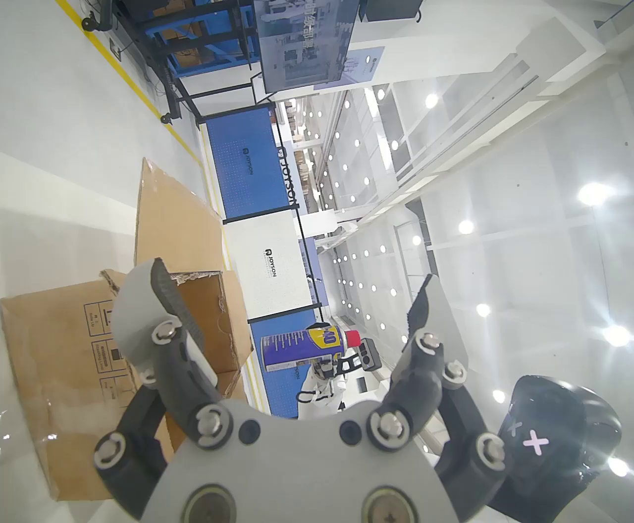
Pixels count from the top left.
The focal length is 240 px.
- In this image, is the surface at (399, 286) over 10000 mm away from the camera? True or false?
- False
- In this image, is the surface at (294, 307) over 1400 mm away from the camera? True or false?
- True
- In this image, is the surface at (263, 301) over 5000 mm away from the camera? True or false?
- False
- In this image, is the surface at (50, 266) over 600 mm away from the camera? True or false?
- False
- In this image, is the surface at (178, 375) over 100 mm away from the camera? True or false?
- False
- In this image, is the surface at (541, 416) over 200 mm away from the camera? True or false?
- True
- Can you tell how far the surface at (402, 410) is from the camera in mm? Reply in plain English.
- I'd say 60 mm.
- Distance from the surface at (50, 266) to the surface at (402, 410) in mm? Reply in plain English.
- Close to 428 mm.
